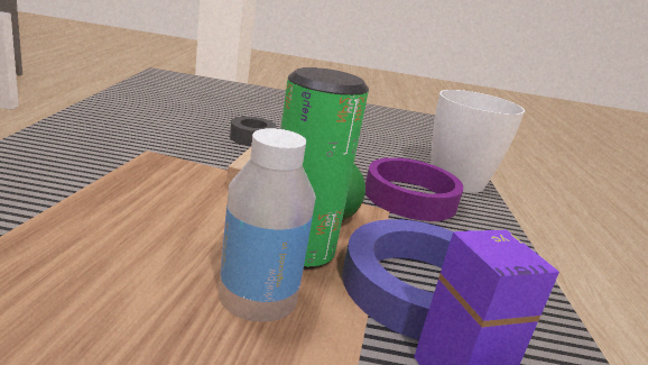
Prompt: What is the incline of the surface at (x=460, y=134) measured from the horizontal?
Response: 84°

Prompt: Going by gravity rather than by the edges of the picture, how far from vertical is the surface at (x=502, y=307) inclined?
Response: 0°

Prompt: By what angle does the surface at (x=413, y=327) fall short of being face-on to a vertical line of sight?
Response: 90°

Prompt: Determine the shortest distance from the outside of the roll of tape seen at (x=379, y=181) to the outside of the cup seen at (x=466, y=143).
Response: 1.2 centimetres

